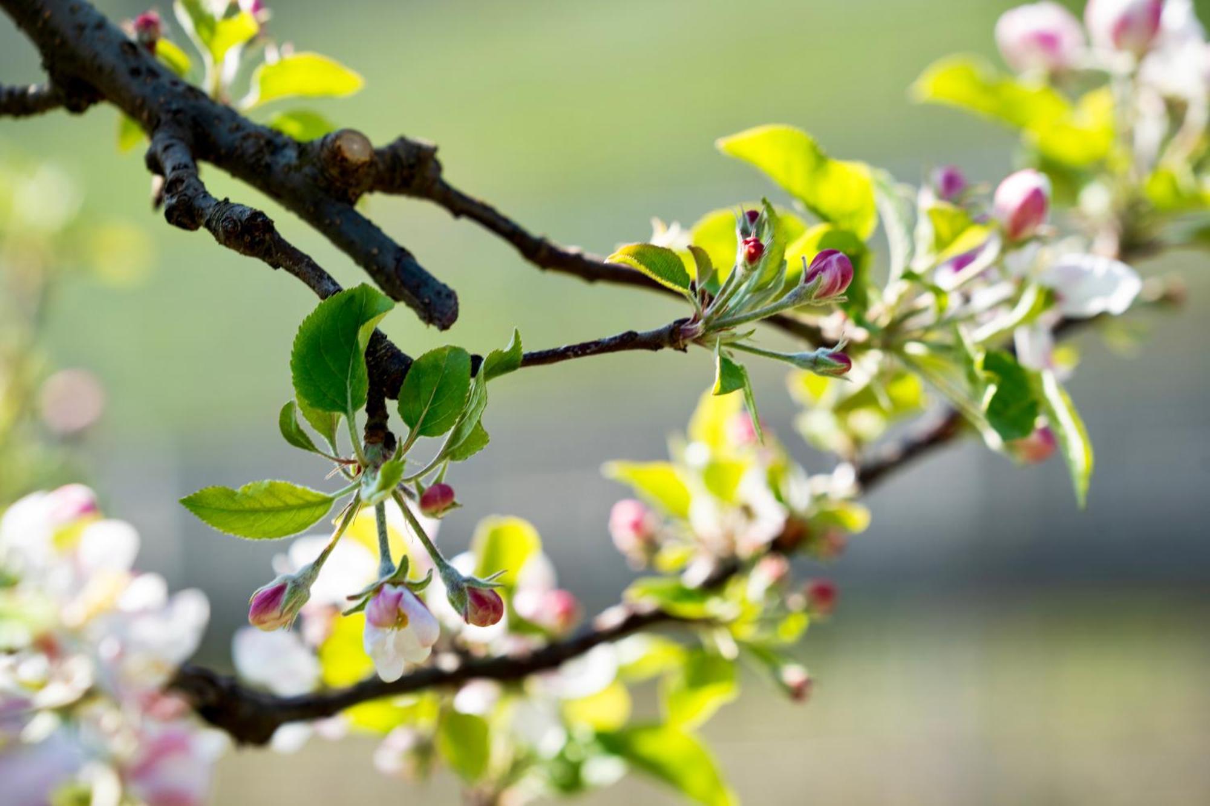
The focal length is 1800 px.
Taking depth into account, what's the distance between the green leaf @ <1023, 107> and the surface at <1142, 81>, in centimetres? Answer in a sentence. Going straight from the green leaf @ <1023, 107> to the surface at <1142, 81> covers 3.5 cm.
please estimate depth for the green leaf @ <1023, 107>
Measure in centimetres. Answer in a sentence. The distance between the camera and the green leaf @ <1023, 107> comes out to 51.7 cm.
What's the depth of the tree branch @ <282, 710> in this frame, in centimetres? Answer in a sentence. The estimated depth of the tree branch @ <282, 710> from the camera is 39.3 cm.
farther from camera: the surface at <1111, 29> or the knot on branch @ <346, 162>? Answer in a sentence. Ranking the surface at <1111, 29> and the knot on branch @ <346, 162> by depth, the farther comes out as the surface at <1111, 29>.
I'd like the distance from the camera to the surface at <426, 292>. Measure in centimetres. Answer in a sentence. The photo places the surface at <426, 292> at a depth of 31.7 cm.
Depth-wise, the surface at <113, 550> or the surface at <1142, 81>: which comes first? Answer in a sentence. Comparing the surface at <113, 550> with the surface at <1142, 81>, the nearer to the camera is the surface at <113, 550>.
Compute the norm of the vector from the knot on branch @ <346, 162> to the tree branch @ <282, 710>. Measure in centimetres. Answer in a sentence. distance from the knot on branch @ <346, 162> to the tree branch @ <282, 710> is roughly 12.7 cm
